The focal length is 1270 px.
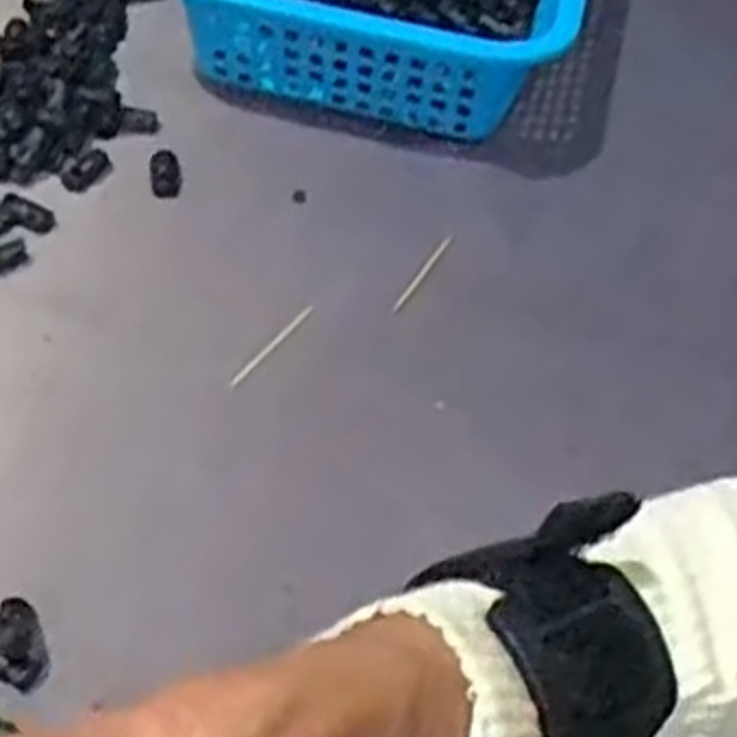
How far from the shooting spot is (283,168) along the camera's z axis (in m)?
0.655

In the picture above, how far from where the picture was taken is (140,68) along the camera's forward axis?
0.690m

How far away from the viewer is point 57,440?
1.720ft

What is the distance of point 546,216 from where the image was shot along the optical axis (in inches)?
26.01

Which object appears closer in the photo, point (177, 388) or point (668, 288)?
point (177, 388)

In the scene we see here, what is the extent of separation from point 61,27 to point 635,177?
0.324 meters

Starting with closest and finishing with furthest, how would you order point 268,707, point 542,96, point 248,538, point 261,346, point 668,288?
1. point 268,707
2. point 248,538
3. point 261,346
4. point 668,288
5. point 542,96

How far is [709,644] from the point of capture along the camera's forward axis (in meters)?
0.284

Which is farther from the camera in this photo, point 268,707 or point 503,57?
point 503,57

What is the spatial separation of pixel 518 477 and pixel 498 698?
32.0 cm

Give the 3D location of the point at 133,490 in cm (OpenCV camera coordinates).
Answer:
(-9.6, 5.0, 51.8)

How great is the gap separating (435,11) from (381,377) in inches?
10.22

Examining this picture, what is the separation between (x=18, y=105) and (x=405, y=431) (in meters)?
0.275

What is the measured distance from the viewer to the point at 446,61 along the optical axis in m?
0.629

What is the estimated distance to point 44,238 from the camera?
0.591 meters

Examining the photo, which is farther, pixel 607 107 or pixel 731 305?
pixel 607 107

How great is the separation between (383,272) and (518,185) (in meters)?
0.107

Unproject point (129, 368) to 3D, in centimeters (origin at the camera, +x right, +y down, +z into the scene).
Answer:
(-10.6, 0.0, 55.9)

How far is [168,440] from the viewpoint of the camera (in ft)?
1.766

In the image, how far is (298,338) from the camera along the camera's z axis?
22.84 inches

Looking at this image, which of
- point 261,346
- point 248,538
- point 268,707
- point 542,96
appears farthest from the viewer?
point 542,96

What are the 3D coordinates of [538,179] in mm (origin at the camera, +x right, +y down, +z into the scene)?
(89, -100, 680)

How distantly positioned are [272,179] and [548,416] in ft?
0.615
